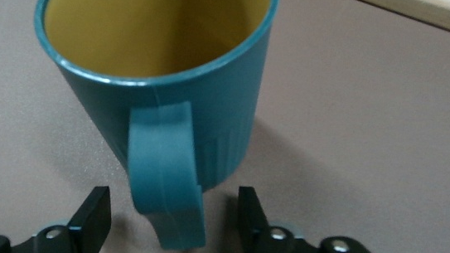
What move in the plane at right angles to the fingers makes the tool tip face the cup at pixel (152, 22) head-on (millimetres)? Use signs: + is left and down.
+10, -97
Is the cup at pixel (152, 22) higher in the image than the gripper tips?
yes
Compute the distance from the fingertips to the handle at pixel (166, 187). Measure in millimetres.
88
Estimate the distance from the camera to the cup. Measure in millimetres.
159
